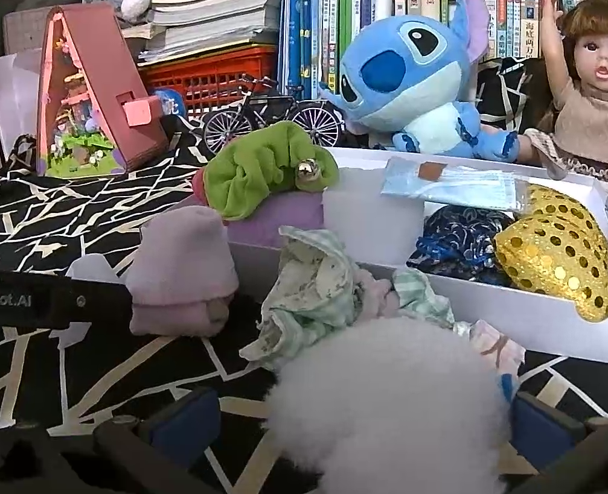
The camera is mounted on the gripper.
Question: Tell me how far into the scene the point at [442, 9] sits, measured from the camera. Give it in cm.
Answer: 49.5 cm

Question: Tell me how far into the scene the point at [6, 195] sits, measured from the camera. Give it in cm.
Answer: 51.0 cm

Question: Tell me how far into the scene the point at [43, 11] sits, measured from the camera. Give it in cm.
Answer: 60.3 cm

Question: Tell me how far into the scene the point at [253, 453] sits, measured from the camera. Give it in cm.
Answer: 15.8 cm

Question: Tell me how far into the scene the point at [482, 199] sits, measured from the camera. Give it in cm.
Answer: 23.3 cm

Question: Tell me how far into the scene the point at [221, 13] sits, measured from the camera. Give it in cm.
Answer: 54.0 cm

